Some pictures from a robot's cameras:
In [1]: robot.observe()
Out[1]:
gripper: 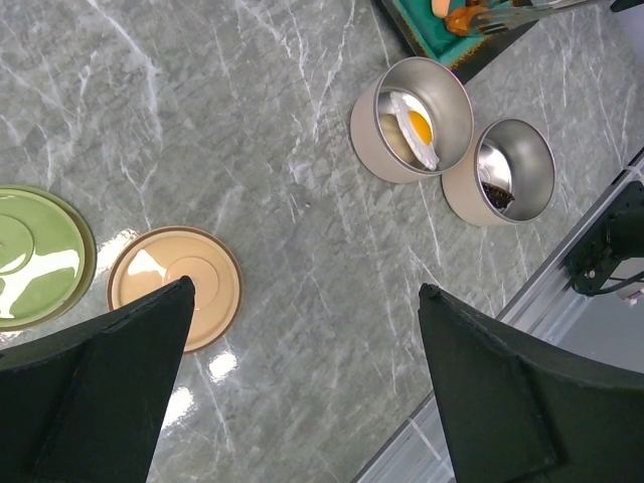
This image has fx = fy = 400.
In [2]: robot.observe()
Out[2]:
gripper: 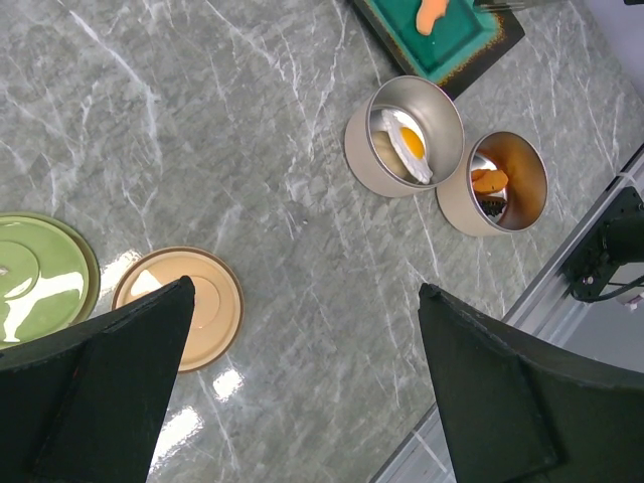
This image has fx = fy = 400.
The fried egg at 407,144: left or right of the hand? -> Right.
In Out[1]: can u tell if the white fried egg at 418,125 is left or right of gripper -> Right.
